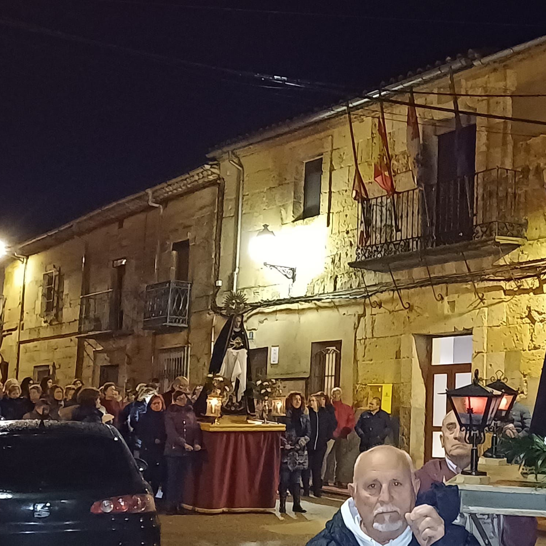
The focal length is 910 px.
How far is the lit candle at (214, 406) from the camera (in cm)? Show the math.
Edge pixels: (213, 396), (213, 417)
Real size ~ 27.7 cm
Apparent size = 417 - 396 = 21 px
Distance from the camera = focal length * real size / apparent size = 910 * 27.7 / 21 = 1200.3 cm
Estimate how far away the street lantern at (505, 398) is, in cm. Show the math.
Edge pixels: (502, 379), (502, 421)
Real size ~ 30.8 cm
Apparent size = 421 - 379 = 42 px
Distance from the camera = focal length * real size / apparent size = 910 * 30.8 / 42 = 667.3 cm
